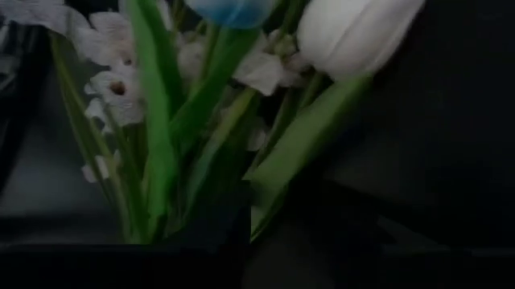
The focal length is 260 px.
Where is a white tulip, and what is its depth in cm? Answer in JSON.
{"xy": [352, 30], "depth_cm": 7.6}
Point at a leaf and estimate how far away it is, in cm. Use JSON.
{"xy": [314, 128], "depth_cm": 8.7}
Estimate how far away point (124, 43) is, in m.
0.129
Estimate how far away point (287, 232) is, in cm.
11.2
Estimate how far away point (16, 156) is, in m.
0.353
